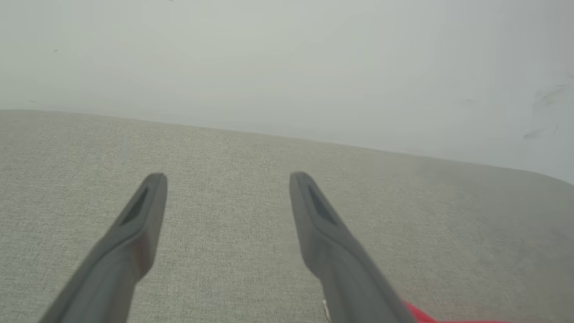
the spot at pixel (133, 270)–the spot at pixel (273, 258) distance (m): 0.224
the spot at pixel (562, 283) depth from viewpoint (m): 0.356
the spot at pixel (133, 270) observed depth (m): 0.071
distance from camera to the spot at pixel (256, 200) (m): 0.349
the spot at pixel (11, 35) z distance from camera (m): 0.506
